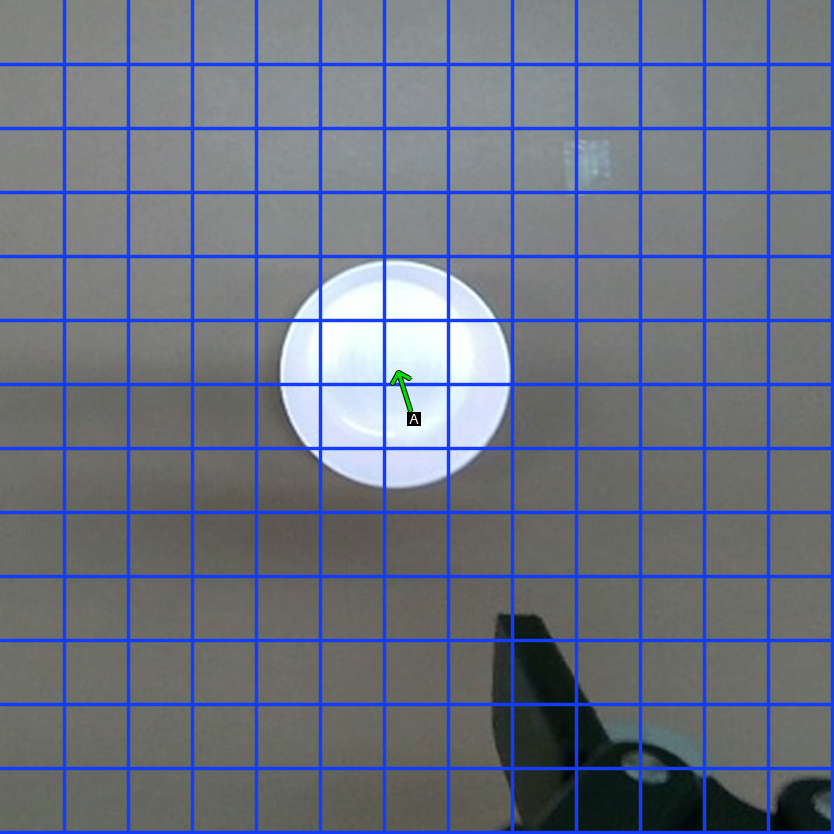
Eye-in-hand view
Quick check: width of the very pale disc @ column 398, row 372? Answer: 12 cm
